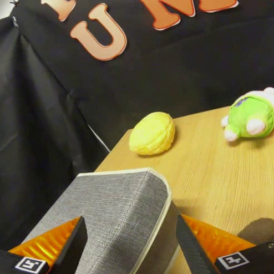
Question: In the real world, how wide is the yellow walnut-shaped toy at (153, 133)? (Unit: inches) Digits only.
Answer: 5.8

Question: Say which is more distant from the camera: the grey fabric storage box lid at (119, 225) or the wooden table at (269, 198).
Answer: wooden table

Question: Give me the range from the camera to the yellow walnut-shaped toy at (153, 133). (Unit: inches) Digits only.
Answer: 22.2

